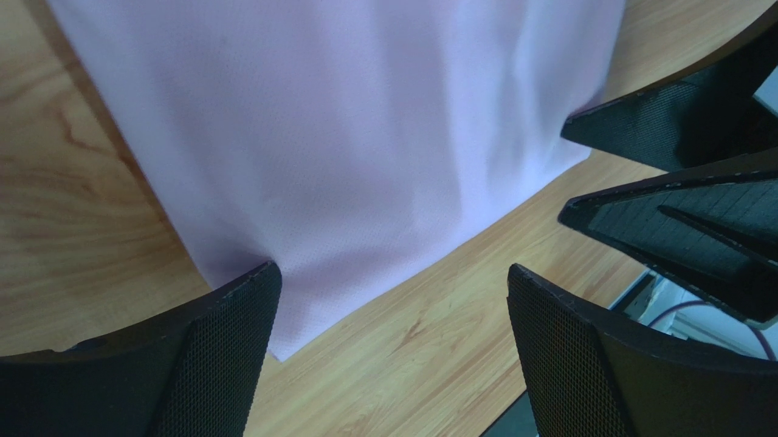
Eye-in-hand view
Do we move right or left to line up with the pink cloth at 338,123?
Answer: Left, I think.
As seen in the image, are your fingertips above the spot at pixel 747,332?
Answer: Yes.
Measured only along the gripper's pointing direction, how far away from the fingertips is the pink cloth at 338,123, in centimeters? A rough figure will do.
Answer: 4 centimeters more.
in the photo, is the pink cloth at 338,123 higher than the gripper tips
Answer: Yes.
